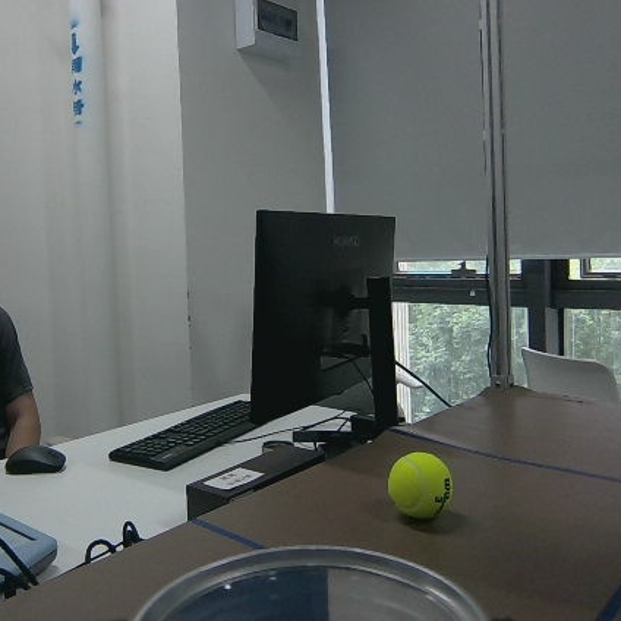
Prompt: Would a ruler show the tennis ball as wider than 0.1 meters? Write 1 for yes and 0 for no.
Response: 0

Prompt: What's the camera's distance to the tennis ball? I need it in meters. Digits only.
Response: 0.713

